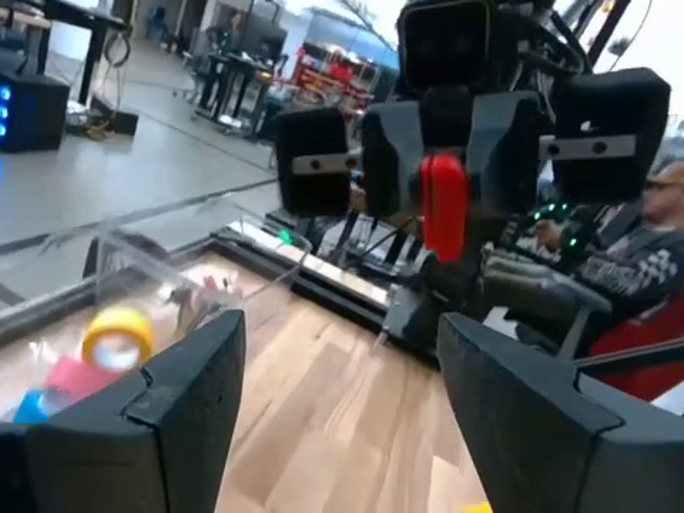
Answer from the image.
(1) Compared with the surface at [224, 141], is the surface at [143, 177] farther from the camera? Return JSON.
Solution: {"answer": false}
(2) Give the depth of the surface at [301, 280] relative to the camera. Answer in cm. Return JSON.
Solution: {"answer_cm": 75}
(3) How far does the surface at [198, 60] lie from the point of view of this shot? Answer in cm. Return JSON.
Solution: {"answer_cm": 492}
(4) The surface at [592, 459] — depth? Answer in cm. Return JSON.
Solution: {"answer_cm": 6}
